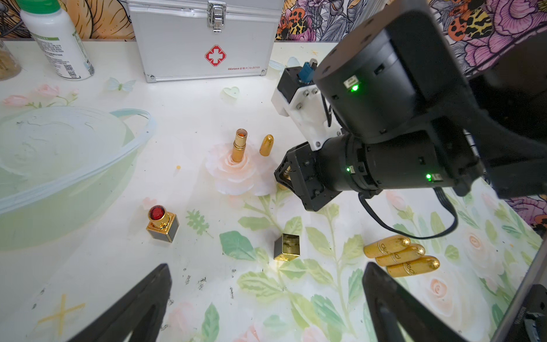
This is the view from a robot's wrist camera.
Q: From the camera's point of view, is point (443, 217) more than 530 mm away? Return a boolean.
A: false
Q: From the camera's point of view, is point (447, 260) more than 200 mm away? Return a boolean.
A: true
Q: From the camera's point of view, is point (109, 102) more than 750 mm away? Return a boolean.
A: false
